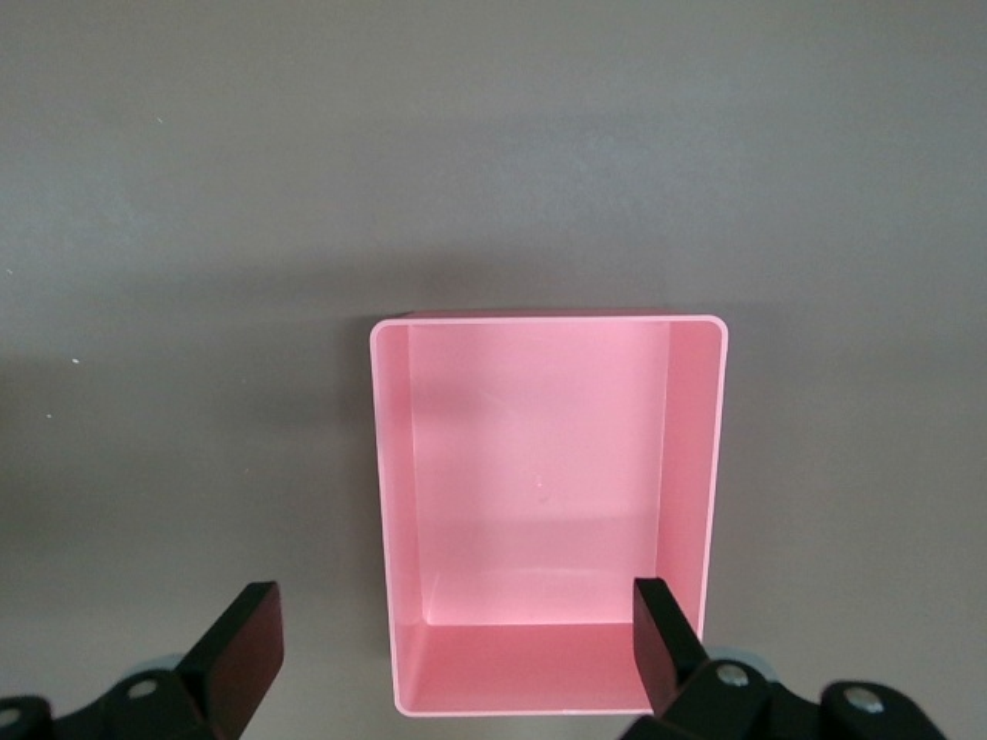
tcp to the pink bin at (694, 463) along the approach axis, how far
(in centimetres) 28.8
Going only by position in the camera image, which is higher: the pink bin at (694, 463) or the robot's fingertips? The pink bin at (694, 463)
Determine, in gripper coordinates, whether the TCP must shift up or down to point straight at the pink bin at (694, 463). down
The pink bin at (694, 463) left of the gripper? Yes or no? No
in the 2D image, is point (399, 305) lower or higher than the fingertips Higher
